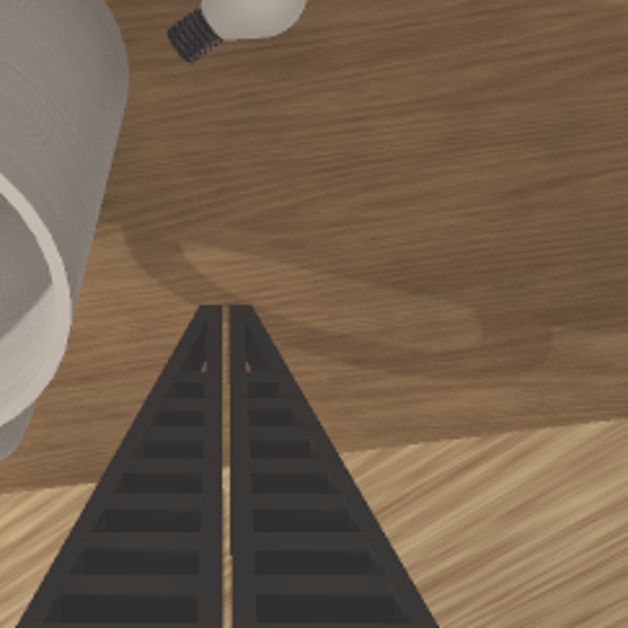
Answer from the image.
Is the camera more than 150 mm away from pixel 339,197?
Yep
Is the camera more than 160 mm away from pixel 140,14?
Yep
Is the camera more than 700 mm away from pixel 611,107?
Nope
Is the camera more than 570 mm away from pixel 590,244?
Nope
